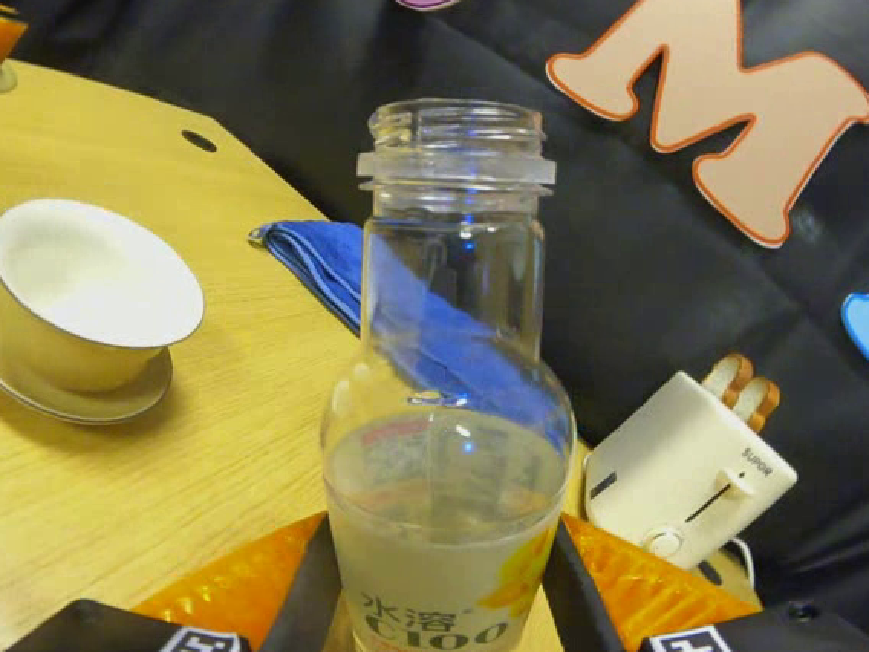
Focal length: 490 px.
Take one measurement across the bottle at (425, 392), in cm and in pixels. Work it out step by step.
Real span ≈ 5.2 cm
Edge pixels: (338, 381), (570, 412)
Apparent span = √((570 − 338)² + (412 − 381)²) = 234 px
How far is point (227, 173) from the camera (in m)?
0.560
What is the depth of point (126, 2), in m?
0.602
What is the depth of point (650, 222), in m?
0.509
